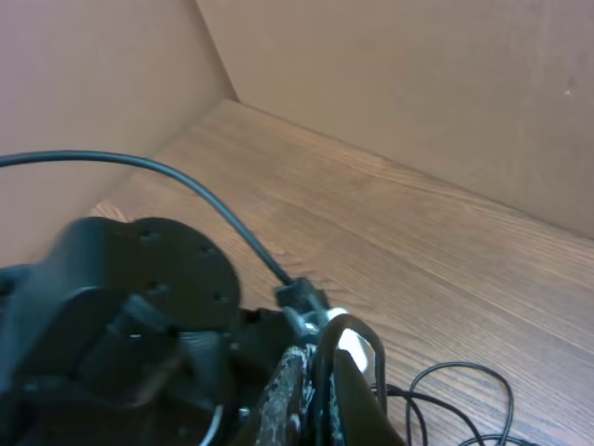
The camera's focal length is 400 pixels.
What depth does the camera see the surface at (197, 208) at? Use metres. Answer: Around 0.821 metres
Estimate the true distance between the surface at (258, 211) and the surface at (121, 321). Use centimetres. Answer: Around 62.0 centimetres
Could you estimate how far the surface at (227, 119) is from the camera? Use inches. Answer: Around 38.8 inches
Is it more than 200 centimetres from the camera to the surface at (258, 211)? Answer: No
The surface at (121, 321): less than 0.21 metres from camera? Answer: Yes
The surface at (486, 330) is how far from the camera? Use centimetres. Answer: Around 50.8 centimetres
